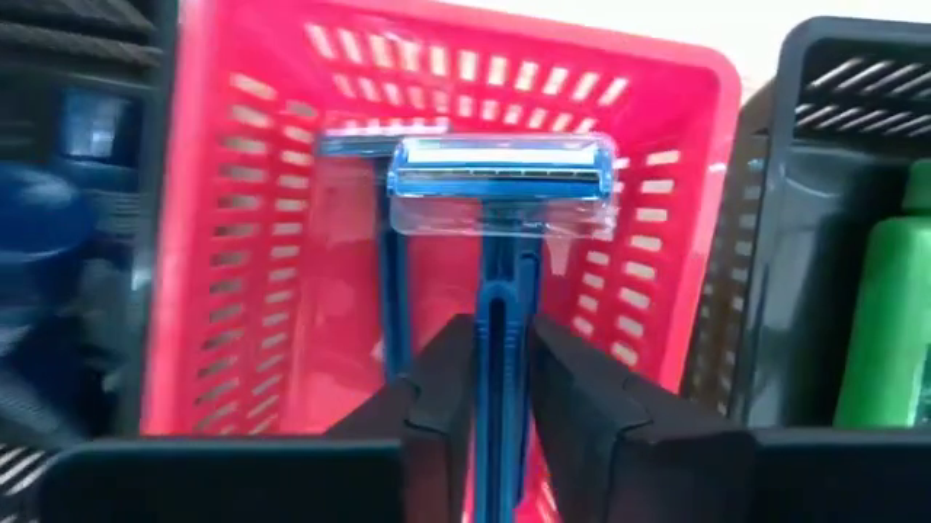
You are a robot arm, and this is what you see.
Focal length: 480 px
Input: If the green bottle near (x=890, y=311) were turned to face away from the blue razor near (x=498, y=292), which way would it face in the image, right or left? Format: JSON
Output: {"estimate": "right"}
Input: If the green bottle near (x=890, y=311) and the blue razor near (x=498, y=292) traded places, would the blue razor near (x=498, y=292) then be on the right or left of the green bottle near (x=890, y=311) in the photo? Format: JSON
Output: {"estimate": "right"}
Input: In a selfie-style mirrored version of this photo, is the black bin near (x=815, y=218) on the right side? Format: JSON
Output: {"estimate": "no"}
